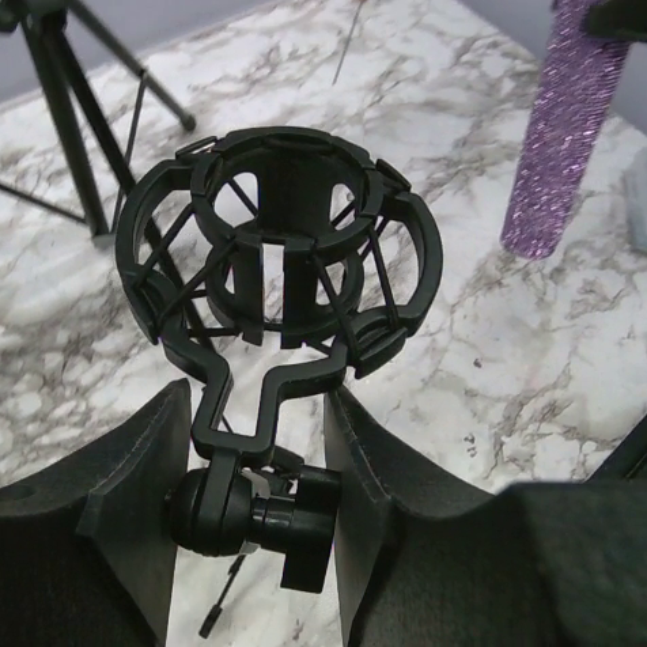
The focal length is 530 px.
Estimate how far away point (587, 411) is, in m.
0.51
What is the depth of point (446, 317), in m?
0.55
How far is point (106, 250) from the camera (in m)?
0.55
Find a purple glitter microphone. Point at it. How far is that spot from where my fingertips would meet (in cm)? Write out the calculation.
Where the fingertips would meet: at (257, 395), depth ≈ 14.9 cm
Purple glitter microphone: at (583, 65), depth ≈ 27.3 cm
Ahead = object depth - fingertip depth = 27.3 - 14.9 = 12.4 cm
Right of the fingertips ≈ 16.3 cm
Down from the fingertips ≈ -15.4 cm
Straight-line distance = √(ahead² + right² + down²) = √(12.4² + 16.3² + (-15.4)²) = 25.6 cm
